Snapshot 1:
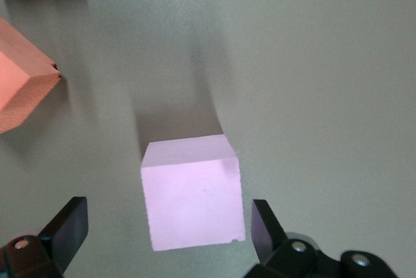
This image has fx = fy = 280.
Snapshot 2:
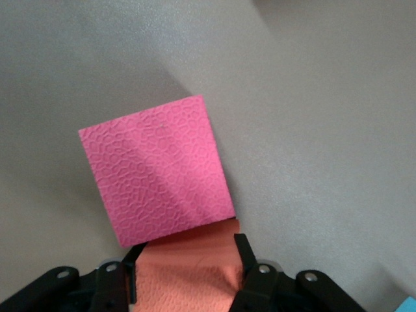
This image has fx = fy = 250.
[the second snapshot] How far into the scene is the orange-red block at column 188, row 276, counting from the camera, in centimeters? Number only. 11.7
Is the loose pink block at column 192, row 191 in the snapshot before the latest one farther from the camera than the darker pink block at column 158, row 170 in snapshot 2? Yes.
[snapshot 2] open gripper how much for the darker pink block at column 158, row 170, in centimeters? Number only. 5.8
